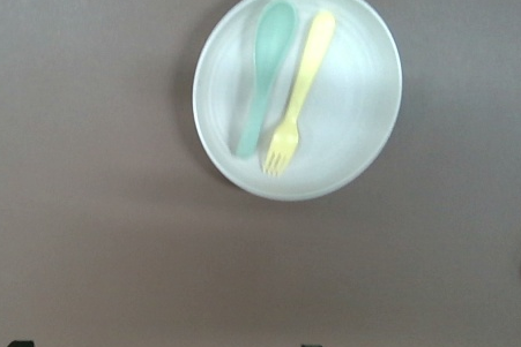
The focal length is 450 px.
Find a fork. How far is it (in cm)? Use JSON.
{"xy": [283, 143], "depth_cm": 44.5}
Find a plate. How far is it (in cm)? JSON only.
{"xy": [352, 103], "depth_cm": 44.7}
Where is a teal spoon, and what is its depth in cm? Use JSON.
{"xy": [276, 28], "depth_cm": 40.3}
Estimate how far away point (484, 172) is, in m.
0.487
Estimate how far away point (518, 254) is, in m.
0.525
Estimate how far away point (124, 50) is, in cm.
41.3
